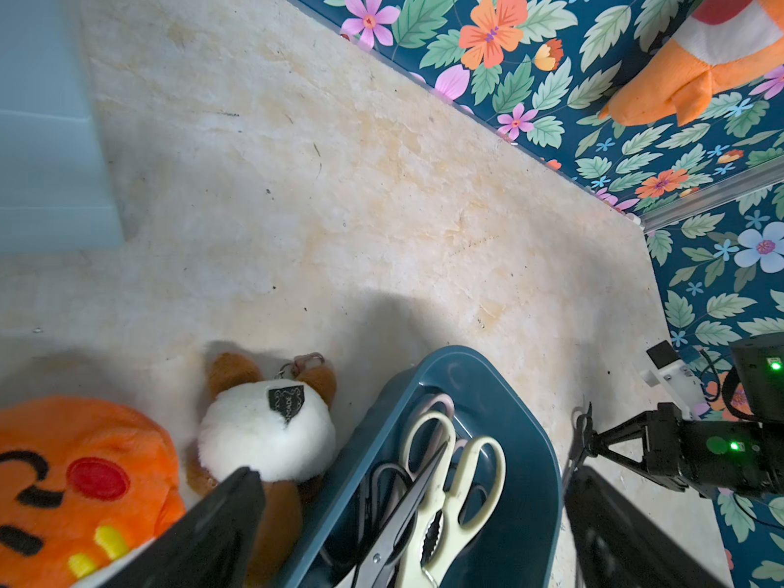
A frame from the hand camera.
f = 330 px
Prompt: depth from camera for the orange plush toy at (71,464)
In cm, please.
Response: Estimated at 11.9 cm.

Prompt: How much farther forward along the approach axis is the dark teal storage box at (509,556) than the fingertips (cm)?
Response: About 6.9 cm along the axis.

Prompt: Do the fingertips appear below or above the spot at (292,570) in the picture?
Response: In the picture, the fingertips are above the spot at (292,570).

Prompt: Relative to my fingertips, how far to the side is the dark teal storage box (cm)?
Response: Around 6.4 cm right.

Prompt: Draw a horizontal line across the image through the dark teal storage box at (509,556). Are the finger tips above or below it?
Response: In the image, the finger tips are above the dark teal storage box at (509,556).

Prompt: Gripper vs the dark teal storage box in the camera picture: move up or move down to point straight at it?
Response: Down.

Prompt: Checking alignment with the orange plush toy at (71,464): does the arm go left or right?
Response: Left, as far as I can tell.

